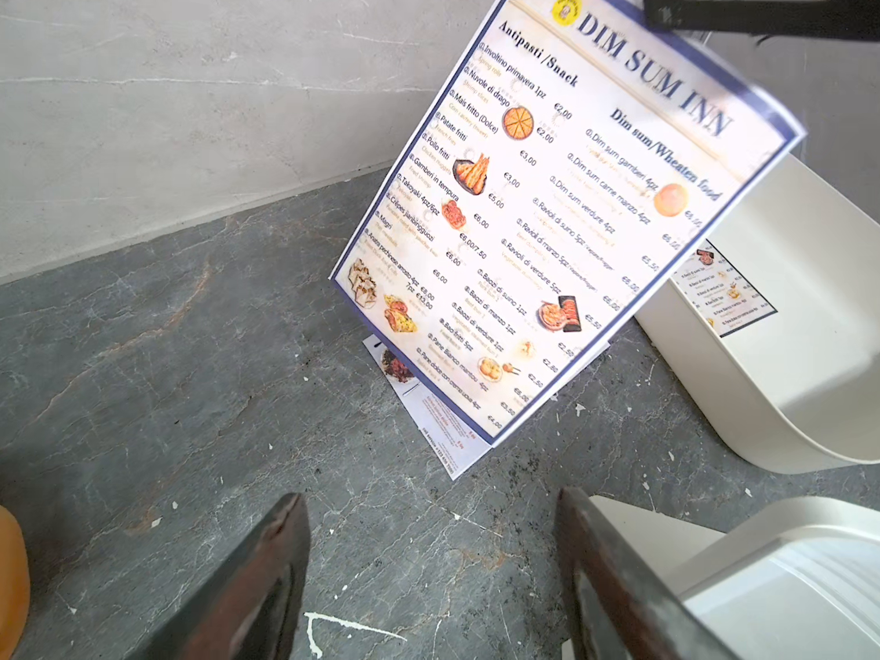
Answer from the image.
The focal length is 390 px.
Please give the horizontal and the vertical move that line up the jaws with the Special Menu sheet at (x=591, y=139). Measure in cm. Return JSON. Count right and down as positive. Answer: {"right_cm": 8.7, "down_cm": -6.4}
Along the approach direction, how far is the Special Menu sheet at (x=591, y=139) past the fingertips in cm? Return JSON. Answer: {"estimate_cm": 16.0}
